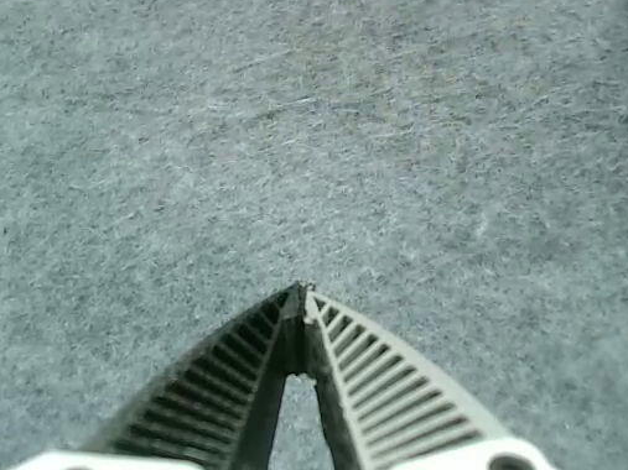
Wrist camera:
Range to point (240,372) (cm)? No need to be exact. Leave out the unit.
10
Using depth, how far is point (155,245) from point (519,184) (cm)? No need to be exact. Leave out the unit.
13
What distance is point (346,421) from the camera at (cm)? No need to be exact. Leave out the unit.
9
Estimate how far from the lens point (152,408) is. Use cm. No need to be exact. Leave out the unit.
9
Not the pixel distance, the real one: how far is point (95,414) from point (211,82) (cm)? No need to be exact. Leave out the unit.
13
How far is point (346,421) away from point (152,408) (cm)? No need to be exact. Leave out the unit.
3
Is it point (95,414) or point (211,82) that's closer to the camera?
point (95,414)
